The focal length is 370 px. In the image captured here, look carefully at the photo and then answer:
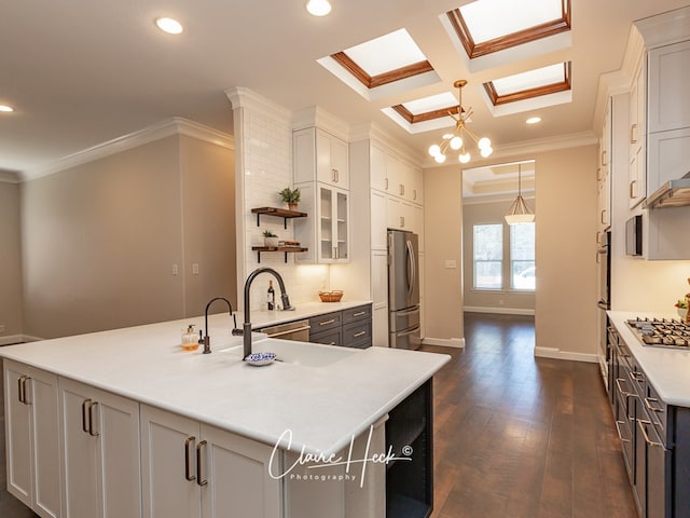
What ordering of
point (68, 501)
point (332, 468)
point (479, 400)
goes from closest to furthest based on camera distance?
point (332, 468)
point (68, 501)
point (479, 400)

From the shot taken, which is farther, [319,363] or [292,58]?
[292,58]

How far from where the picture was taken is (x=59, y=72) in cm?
287

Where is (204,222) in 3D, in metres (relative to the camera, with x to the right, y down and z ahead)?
(-1.62, -0.42, 4.22)

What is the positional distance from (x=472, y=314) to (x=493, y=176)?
3209 millimetres

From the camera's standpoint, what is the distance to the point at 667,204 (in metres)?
2.23

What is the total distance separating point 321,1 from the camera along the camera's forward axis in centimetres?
212

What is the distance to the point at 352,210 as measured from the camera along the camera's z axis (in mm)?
4312

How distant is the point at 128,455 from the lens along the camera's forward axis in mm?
1343

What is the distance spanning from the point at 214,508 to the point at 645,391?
1794 millimetres

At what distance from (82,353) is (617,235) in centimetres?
395

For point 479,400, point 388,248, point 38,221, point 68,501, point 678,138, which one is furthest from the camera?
point 38,221

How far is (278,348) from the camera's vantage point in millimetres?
2098

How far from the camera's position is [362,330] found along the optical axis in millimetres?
3947

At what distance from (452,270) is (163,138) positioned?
13.7ft

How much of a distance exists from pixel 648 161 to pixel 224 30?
2841 mm

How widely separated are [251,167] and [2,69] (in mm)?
1951

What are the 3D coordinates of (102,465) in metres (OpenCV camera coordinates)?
(-0.94, 0.80, 1.43)

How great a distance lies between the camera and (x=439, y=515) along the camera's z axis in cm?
191

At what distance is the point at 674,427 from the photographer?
1303 mm

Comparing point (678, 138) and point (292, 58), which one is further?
point (292, 58)

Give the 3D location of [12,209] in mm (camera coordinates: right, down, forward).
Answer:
(-5653, -834, 6234)
